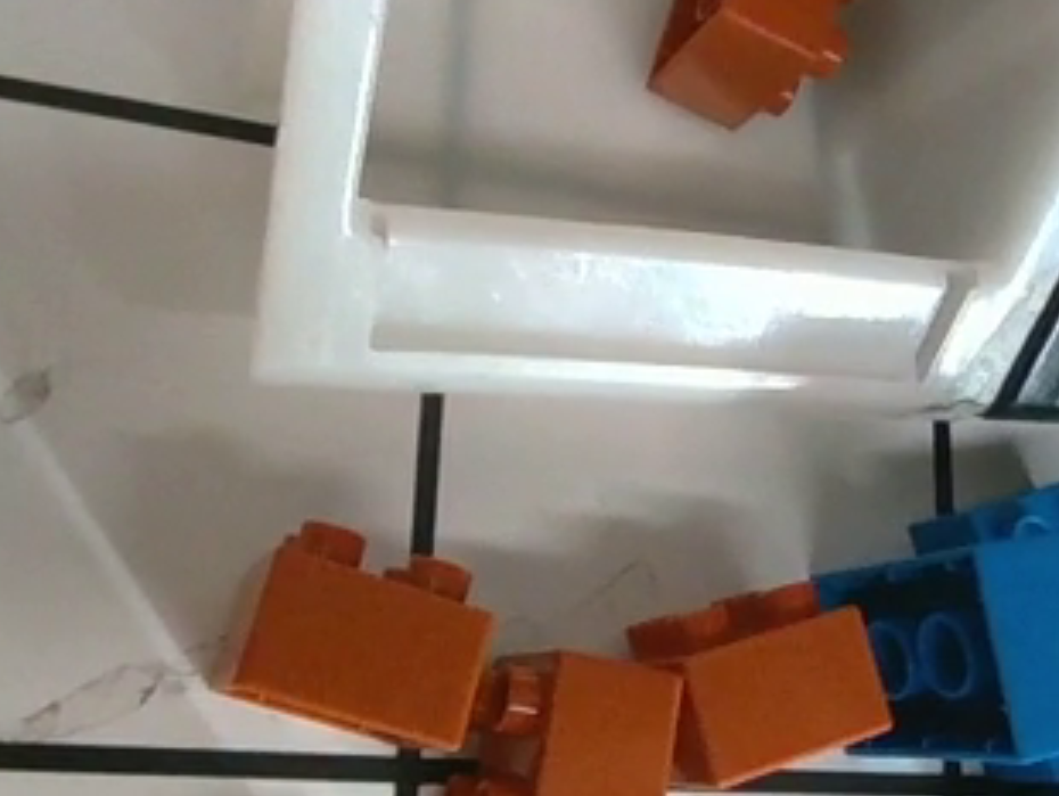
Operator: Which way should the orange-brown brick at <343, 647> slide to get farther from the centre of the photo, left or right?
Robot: left
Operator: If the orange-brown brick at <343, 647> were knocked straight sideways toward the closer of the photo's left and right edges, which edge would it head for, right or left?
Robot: left
